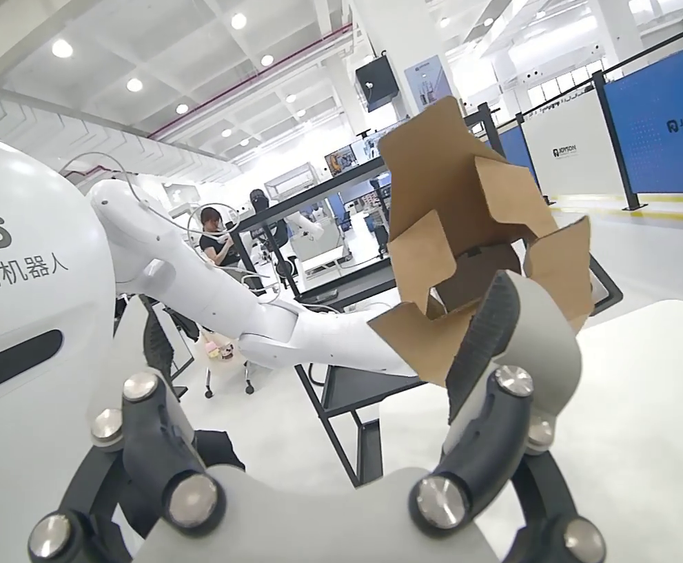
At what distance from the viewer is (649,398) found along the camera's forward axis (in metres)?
0.444

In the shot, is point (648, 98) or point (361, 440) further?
point (648, 98)

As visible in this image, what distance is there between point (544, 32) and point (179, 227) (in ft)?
20.340

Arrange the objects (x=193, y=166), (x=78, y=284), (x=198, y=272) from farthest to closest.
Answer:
(x=193, y=166) → (x=198, y=272) → (x=78, y=284)

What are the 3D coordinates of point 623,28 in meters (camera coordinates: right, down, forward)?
(3.686, -3.253, 3.829)

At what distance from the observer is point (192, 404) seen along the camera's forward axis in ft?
7.491

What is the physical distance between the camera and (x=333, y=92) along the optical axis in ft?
18.515

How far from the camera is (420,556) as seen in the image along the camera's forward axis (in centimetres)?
5.3

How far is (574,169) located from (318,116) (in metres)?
4.502

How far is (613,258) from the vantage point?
181.9 centimetres

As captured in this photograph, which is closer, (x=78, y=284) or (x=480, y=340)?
(x=480, y=340)

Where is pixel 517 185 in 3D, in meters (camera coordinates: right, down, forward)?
(0.085, -0.046, 0.159)

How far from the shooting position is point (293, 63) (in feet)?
17.390

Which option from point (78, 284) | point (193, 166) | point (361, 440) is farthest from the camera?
point (193, 166)

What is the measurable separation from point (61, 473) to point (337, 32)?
622.6 cm

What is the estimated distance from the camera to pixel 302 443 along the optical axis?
156.1 cm

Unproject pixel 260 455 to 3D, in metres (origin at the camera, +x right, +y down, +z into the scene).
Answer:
(-0.377, 0.797, 1.576)

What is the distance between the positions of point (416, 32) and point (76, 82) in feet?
15.140

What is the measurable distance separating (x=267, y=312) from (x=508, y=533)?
40.7 cm

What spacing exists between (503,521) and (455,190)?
41.0 cm

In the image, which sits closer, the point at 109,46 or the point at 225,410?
the point at 225,410

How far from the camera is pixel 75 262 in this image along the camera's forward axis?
0.244m

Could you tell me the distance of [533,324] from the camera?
0.081m
